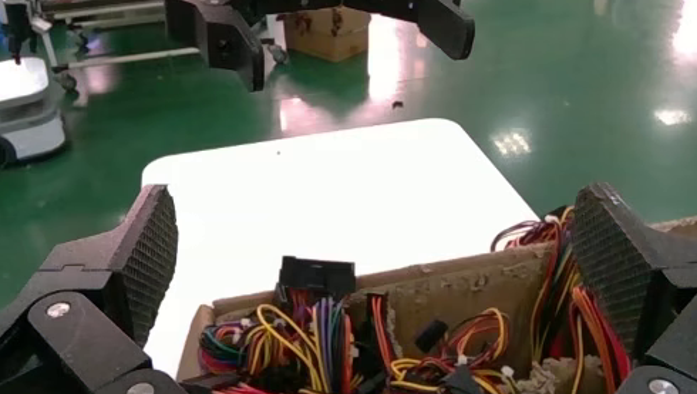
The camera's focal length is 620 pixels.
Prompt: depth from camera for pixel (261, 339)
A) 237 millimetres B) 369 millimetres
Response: B) 369 millimetres

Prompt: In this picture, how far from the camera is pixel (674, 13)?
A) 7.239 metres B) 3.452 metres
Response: B) 3.452 metres

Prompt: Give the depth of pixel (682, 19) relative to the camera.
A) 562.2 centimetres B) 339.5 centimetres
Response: B) 339.5 centimetres

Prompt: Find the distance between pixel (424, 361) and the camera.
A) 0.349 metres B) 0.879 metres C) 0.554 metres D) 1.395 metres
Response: A) 0.349 metres

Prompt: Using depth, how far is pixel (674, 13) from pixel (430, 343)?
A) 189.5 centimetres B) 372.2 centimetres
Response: B) 372.2 centimetres

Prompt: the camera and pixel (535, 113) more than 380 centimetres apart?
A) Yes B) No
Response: B) No

